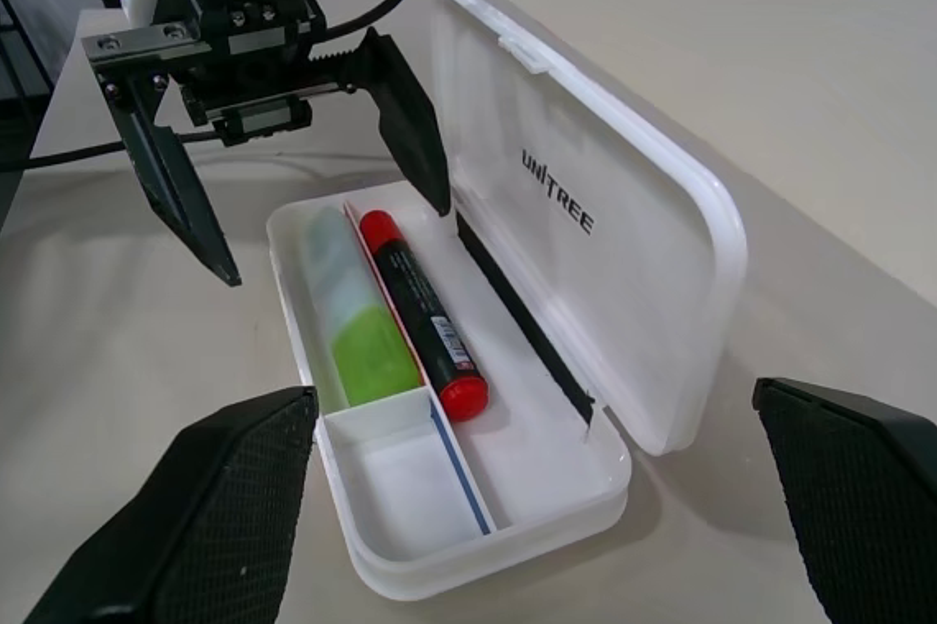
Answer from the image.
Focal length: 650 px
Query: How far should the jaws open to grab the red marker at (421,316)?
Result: About 16 mm.
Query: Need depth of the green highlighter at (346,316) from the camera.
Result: About 234 mm.
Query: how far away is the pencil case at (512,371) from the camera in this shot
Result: About 237 mm.
